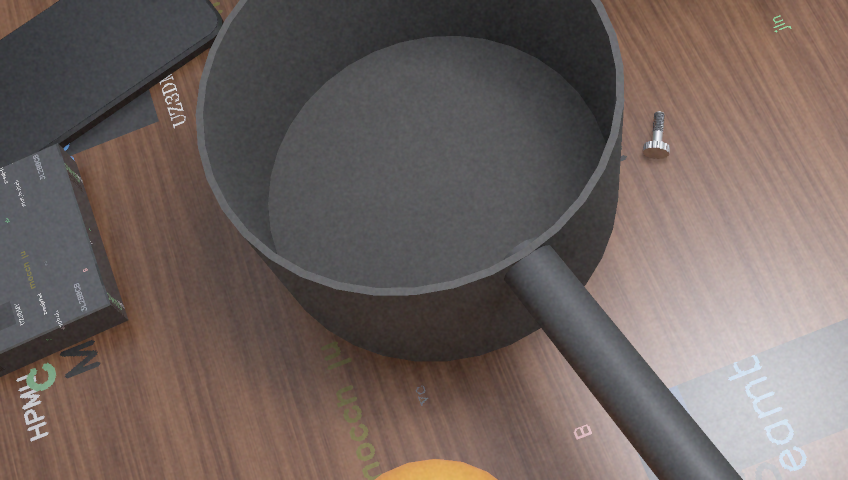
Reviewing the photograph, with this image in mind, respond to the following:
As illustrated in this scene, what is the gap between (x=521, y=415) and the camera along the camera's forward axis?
53.2cm

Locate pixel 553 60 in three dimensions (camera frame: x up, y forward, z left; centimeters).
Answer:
(8.3, 57.9, -6.0)

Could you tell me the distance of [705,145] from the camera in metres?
0.566

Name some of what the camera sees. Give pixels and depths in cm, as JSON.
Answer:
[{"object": "pot", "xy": [439, 183], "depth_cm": 57.4}]

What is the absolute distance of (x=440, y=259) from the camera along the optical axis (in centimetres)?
56.0

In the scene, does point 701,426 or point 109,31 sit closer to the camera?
point 701,426

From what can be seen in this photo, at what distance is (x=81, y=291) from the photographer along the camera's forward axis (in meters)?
0.558

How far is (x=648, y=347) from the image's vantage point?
21.07 inches

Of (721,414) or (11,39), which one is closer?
(721,414)

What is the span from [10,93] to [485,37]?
238 mm

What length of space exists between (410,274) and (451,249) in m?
0.022

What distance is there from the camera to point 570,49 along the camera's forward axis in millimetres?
553

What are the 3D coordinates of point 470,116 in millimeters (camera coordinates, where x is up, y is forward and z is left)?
(58, 584, -22)

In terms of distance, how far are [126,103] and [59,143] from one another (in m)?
0.038

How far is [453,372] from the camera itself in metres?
0.544

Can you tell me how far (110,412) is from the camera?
56.0 cm

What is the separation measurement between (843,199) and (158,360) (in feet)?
1.027

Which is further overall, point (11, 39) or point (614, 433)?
point (11, 39)
